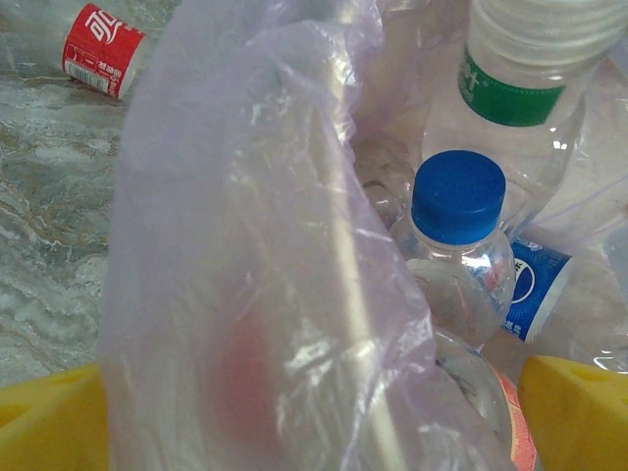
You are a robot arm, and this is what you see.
Measured from the camera, what are the coordinates of the blue-capped bottle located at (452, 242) along x right, y down, z forward? Please use meters.
[0.046, 0.002, 0.132]

Give the coordinates of the red label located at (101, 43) relative to where the fingertips meet when the gripper is closed, in meters, camera axes x right, y down, z forward.
[-0.177, -0.190, 0.214]

